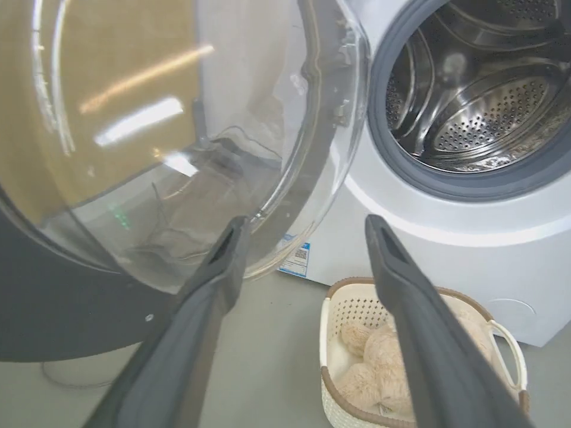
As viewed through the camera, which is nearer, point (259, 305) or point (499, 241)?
point (499, 241)

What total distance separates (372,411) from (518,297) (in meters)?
0.347

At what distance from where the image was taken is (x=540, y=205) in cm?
42.5

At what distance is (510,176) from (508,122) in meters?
0.355

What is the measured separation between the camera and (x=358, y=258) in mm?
601

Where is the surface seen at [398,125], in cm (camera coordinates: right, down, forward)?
(32.1, -25.5, 80.1)

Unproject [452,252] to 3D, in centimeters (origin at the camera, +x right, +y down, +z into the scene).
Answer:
(30.5, 7.1, 50.9)

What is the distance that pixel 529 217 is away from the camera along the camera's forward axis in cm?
44.0

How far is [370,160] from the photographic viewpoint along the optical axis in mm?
496

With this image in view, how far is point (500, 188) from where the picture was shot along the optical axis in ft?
1.429

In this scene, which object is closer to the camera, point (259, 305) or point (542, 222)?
point (542, 222)

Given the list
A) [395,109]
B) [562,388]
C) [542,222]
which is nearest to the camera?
[542,222]

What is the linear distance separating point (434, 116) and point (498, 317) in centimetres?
51.6

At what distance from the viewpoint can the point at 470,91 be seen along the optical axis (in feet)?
2.243

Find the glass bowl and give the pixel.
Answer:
[143,118]

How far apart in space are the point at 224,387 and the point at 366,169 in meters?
0.466

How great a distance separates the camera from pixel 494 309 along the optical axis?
54.3cm

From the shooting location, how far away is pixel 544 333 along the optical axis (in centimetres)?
53.4
